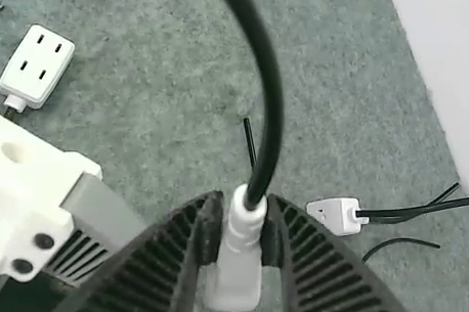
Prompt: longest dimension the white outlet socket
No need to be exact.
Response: 6 cm

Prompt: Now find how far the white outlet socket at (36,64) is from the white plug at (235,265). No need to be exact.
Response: 24 cm

